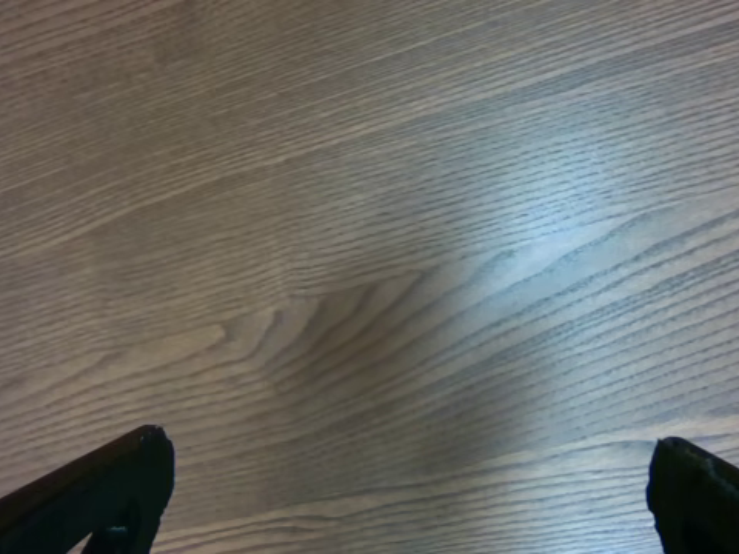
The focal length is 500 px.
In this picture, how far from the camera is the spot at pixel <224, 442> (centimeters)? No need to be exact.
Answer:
About 33 cm.
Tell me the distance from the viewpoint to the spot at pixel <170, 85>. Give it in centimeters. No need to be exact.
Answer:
About 34 cm.
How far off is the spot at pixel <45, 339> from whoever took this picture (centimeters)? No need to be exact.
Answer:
About 35 cm.
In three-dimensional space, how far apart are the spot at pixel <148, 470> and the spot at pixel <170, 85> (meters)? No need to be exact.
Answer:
About 0.30 m.
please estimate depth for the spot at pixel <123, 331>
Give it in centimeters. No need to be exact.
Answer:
About 34 cm.
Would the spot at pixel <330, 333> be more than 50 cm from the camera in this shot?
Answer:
No.
